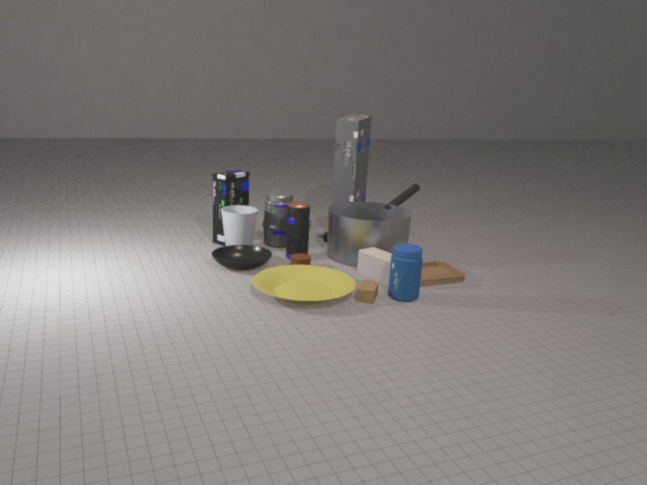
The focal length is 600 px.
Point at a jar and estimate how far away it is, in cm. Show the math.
Position in the image: (405, 272)
Edge pixels: (403, 302), (408, 244)
Apparent size = sqrt((408 - 403)^2 + (302 - 244)^2) = 58 px
Real size: about 11.5 cm
Depth = focal length * real size / apparent size = 600 * 11.5 / 58 = 119.0 cm
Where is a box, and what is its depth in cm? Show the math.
Position in the image: (351, 158)
Edge pixels: (349, 201), (354, 115)
Apparent size = sqrt((354 - 349)^2 + (201 - 115)^2) = 86 px
Real size: about 21.7 cm
Depth = focal length * real size / apparent size = 600 * 21.7 / 86 = 151.4 cm
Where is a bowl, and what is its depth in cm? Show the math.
Position in the image: (241, 256)
Edge pixels: (213, 257), (270, 257)
Apparent size = 270 - 213 = 57 px
Real size: about 12.9 cm
Depth = focal length * real size / apparent size = 600 * 12.9 / 57 = 135.8 cm
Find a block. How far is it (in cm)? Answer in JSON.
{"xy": [367, 292], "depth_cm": 116.7}
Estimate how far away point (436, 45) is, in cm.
394.5
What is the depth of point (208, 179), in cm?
230.5
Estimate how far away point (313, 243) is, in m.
1.55
